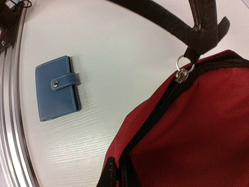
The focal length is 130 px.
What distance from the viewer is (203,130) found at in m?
0.14

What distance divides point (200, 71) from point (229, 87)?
4.8 centimetres

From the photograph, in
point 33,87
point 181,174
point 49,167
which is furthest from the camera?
point 33,87

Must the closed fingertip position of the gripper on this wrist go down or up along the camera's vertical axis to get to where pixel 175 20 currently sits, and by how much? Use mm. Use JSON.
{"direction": "up", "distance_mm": 88}

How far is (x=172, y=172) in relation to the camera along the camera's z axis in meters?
0.13

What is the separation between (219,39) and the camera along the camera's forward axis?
2.51 inches

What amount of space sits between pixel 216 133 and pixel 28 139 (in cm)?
31.3

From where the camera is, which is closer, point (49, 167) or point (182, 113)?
point (182, 113)

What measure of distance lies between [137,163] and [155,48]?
0.616ft

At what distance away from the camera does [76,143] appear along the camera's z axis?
0.20 m

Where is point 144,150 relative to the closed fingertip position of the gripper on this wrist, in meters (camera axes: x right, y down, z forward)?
(0.022, 0.008, 0.037)

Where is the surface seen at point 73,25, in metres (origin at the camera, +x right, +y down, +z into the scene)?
(-0.105, -0.148, 0.255)

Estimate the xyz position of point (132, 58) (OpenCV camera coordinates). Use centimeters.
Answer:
(1.9, -6.1, 22.5)

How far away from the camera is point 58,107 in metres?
0.20

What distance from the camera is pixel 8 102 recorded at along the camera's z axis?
21.8 cm

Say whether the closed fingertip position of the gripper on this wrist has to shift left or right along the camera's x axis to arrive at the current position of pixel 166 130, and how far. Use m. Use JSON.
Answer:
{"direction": "right", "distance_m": 0.047}

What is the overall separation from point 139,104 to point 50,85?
15.3 cm

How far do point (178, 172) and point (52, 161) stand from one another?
0.20 meters

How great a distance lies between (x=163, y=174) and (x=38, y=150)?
0.706 ft

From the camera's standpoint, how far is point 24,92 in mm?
229

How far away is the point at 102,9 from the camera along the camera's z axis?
0.26 m

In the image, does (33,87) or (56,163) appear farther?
(33,87)

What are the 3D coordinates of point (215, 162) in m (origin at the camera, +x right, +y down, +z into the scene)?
(0.121, 0.089, 0.129)

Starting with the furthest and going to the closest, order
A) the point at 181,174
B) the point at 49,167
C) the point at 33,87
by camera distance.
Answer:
the point at 33,87 > the point at 49,167 > the point at 181,174

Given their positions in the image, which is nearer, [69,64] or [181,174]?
[181,174]

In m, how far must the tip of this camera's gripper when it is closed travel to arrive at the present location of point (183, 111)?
0.09

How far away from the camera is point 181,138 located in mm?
138
